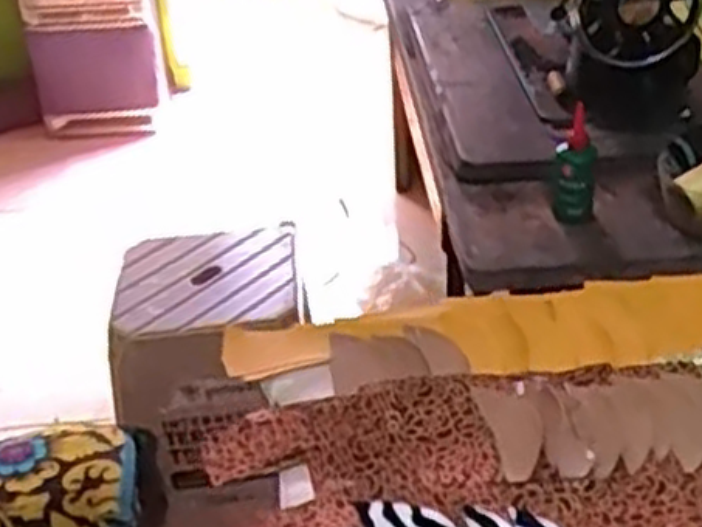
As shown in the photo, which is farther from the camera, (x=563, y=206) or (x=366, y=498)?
(x=563, y=206)

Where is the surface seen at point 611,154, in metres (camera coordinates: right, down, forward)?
(0.292, -0.123, 1.164)

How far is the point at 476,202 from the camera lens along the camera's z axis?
3.639 feet

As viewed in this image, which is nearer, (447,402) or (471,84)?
(447,402)

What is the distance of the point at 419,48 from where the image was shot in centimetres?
147.4

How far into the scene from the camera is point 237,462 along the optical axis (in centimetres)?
80.7

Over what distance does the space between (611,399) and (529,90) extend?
53.9 centimetres

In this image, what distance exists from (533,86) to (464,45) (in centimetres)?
19.5

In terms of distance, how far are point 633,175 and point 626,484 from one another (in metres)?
0.488

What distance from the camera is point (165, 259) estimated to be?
5.519 feet

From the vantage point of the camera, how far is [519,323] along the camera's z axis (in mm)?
879

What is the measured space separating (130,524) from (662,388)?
2.524 ft

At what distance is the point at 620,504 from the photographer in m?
0.727

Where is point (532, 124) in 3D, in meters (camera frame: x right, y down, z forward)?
(0.214, -0.164, 1.231)

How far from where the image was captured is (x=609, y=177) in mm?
1155

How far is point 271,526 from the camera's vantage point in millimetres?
738

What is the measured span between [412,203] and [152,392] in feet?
4.310

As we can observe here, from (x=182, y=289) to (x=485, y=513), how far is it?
0.984 meters

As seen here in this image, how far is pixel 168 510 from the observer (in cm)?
168.5

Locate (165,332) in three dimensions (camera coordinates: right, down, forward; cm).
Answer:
(-27.0, 10.1, 156.3)

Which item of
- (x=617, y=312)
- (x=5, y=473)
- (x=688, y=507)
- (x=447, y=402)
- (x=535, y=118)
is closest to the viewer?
(x=688, y=507)

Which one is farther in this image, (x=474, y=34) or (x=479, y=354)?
(x=474, y=34)

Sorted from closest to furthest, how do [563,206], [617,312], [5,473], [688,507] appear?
[688,507]
[617,312]
[563,206]
[5,473]
